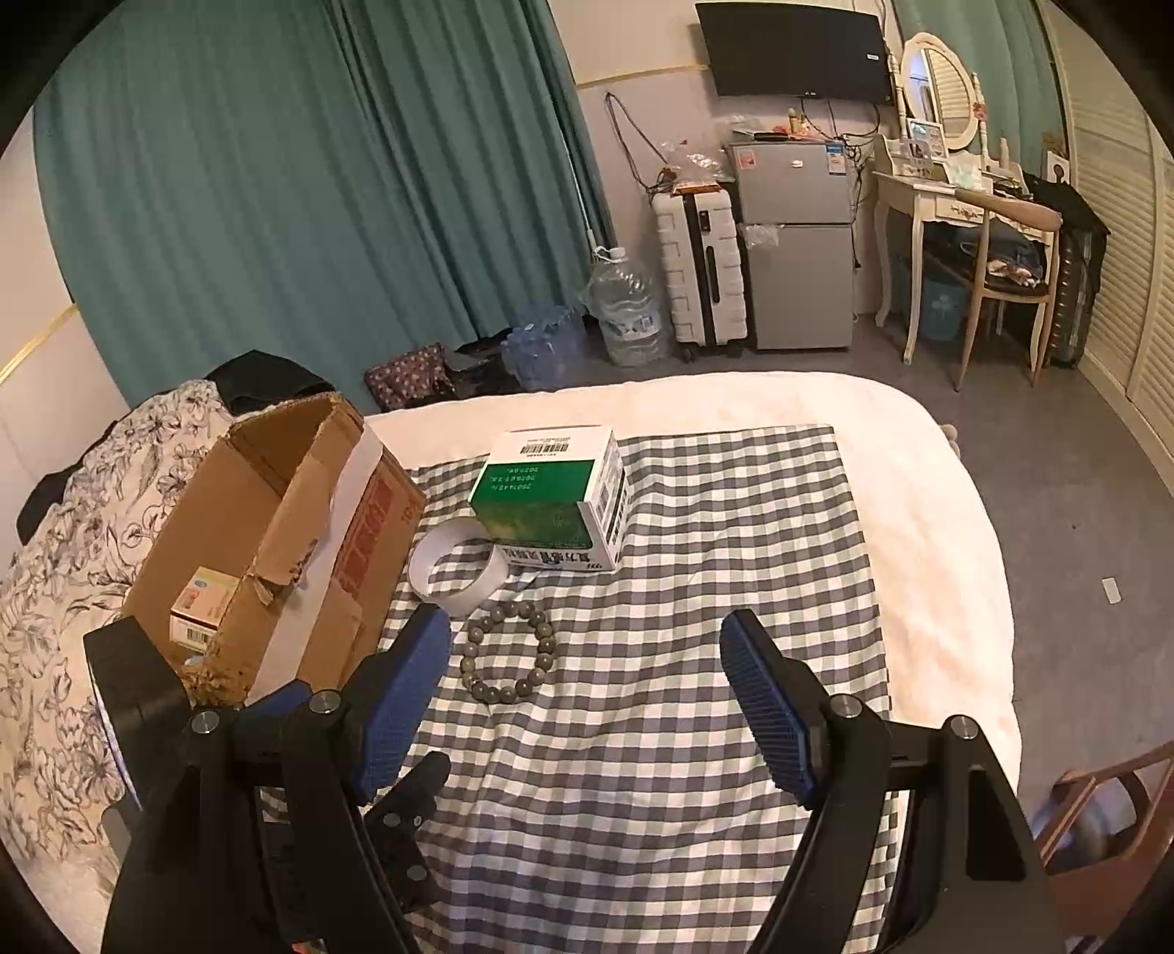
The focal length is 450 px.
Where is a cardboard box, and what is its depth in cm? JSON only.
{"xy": [548, 494], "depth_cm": 28.2}
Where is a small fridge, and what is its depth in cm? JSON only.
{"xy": [792, 187], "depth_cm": 108.6}
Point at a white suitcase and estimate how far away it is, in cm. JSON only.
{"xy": [698, 233], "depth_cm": 127.0}
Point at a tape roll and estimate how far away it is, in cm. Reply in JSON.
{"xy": [438, 544], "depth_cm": 37.1}
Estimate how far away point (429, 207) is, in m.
1.723
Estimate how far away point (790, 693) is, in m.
0.073
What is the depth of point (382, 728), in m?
0.068
